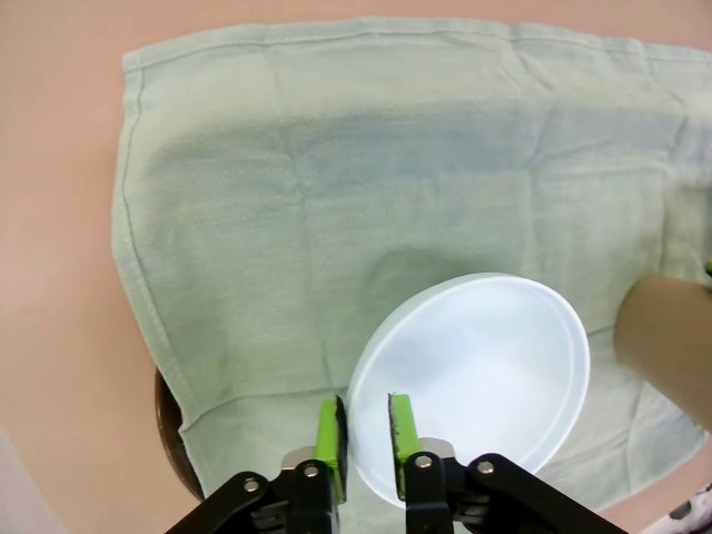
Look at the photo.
* **estimated depth of the spot at pixel (685,138) (millimetres):** 186
* **estimated depth of the bowl at (473,384) (millimetres):** 172
* **estimated depth of the spot at pixel (601,284) (millimetres):** 211
* **estimated depth of the spot at pixel (118,94) (millimetres):** 162
* **estimated depth of the spot at pixel (571,259) (millimetres):** 205
* **estimated depth of the spot at pixel (633,234) (millimetres):** 208
* **the spot at pixel (18,260) distance from lens (millimetres):** 173
* **camera-to-spot at pixel (49,171) distance (millimetres):** 165
